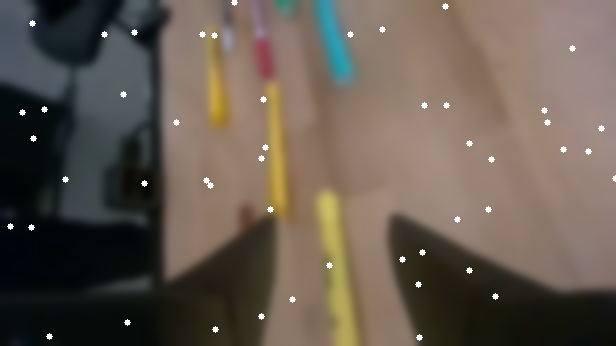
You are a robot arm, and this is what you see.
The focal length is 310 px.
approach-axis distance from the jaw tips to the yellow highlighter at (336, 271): 9.3 cm
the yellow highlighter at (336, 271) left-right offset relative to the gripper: 1.2 cm to the right
